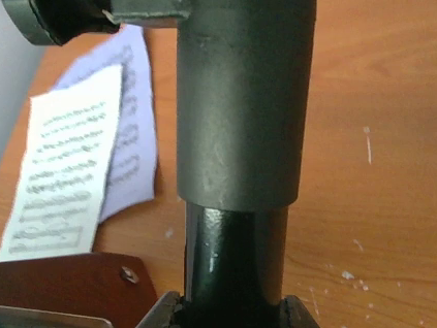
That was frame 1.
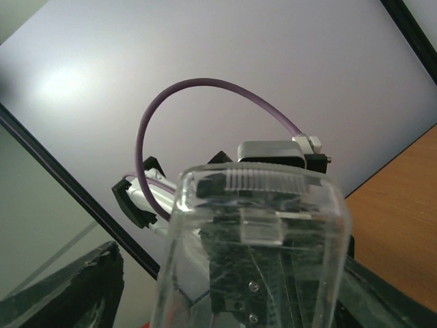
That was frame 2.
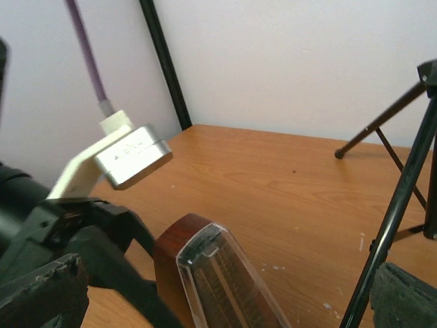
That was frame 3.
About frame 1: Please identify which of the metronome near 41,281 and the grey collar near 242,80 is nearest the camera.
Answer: the grey collar
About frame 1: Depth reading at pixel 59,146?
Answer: ~603 mm
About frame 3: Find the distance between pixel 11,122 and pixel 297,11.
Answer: ~659 mm
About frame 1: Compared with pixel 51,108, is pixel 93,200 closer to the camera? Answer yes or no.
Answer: yes
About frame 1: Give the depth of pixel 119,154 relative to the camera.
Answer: ~520 mm
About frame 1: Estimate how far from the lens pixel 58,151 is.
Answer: ~600 mm
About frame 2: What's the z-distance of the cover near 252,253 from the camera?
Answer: ~55 mm
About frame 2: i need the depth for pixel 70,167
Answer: ~764 mm
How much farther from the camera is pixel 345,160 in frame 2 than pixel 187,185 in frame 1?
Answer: 734 mm
